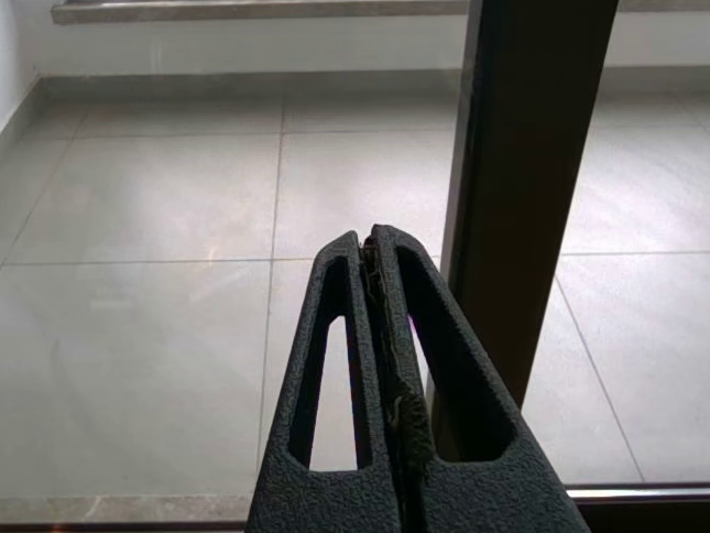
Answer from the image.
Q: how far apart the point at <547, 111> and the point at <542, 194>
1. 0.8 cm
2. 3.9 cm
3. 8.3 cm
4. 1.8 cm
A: 3
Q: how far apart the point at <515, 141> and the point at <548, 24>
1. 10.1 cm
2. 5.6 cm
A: 1
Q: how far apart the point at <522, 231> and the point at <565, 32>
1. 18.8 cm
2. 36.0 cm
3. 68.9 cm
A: 1
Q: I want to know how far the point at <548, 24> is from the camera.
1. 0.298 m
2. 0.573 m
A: 2
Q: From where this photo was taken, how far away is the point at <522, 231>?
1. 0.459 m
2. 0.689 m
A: 2
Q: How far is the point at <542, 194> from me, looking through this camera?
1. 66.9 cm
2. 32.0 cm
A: 1
